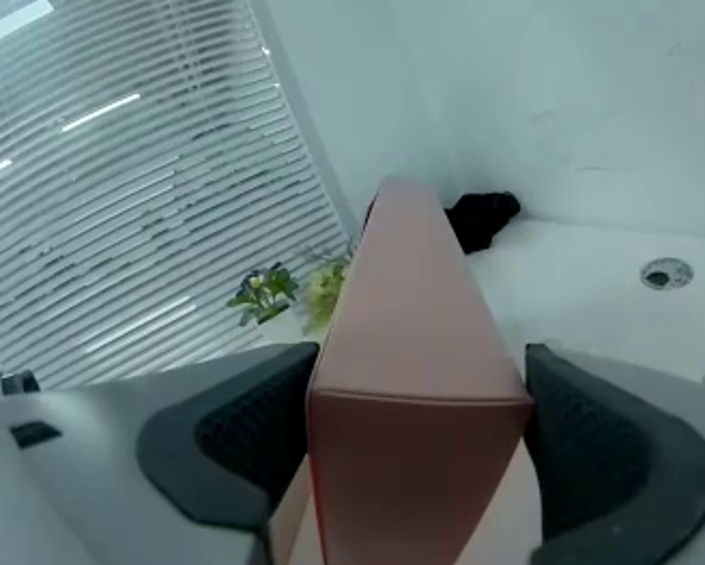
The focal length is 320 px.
please estimate depth for point x=613, y=288
A rough figure will do.
=> About 33 cm
Distance of point x=596, y=46 relative to point x=224, y=228? A rough figure will do.
=> About 71 cm
Which would the camera see as farther away: point x=224, y=228 or point x=596, y=46?
=> Point x=224, y=228
What depth does the camera see point x=450, y=334 at? A rough figure will do.
=> About 10 cm
What is the distance between the camera and point x=441, y=147? A rough figure will do.
=> About 70 cm
Is point x=387, y=157 out past 130 cm from the camera?
=> No
What's the 3D distance point x=387, y=157 to point x=613, y=288? A rough figure will do.
=> About 51 cm
